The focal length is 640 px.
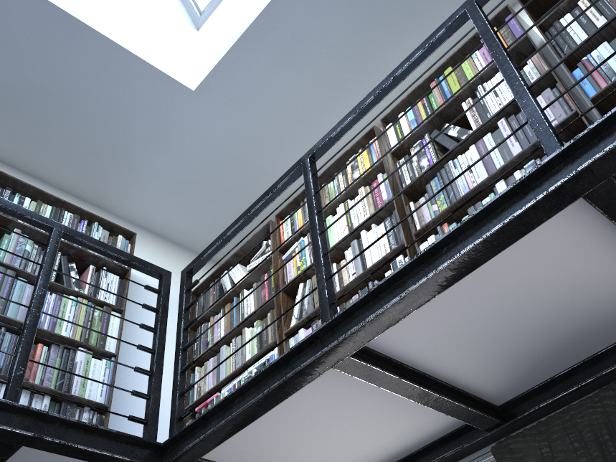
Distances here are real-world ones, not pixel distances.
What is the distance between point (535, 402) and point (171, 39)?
283 centimetres

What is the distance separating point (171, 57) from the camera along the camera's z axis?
3.67 meters

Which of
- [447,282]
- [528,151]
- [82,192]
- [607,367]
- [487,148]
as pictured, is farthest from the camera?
[82,192]

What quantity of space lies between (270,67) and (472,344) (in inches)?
83.0

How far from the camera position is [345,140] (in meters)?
3.97

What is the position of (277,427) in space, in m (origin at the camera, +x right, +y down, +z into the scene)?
(-0.11, 0.71, 2.33)

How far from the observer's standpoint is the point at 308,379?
197 cm

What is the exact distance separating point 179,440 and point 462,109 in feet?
6.36

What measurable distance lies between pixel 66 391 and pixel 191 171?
158 centimetres

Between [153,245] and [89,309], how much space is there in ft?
3.50

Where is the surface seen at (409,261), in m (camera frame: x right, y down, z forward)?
(0.28, 0.08, 1.74)

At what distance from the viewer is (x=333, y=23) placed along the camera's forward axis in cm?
339

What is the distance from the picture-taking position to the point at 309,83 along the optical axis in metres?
3.65

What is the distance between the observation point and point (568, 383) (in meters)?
2.22

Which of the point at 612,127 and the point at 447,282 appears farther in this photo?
the point at 447,282

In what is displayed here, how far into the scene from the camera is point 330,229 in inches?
133

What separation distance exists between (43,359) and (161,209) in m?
1.47

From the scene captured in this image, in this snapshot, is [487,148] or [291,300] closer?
[487,148]

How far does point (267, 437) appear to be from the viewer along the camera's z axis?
7.80 feet

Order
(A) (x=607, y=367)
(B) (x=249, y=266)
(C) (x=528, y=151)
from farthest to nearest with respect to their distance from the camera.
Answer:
1. (B) (x=249, y=266)
2. (C) (x=528, y=151)
3. (A) (x=607, y=367)

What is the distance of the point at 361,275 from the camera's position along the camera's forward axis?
2.98 metres

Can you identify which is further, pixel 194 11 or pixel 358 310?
pixel 194 11

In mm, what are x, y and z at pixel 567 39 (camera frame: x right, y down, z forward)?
(1083, -797, 2612)
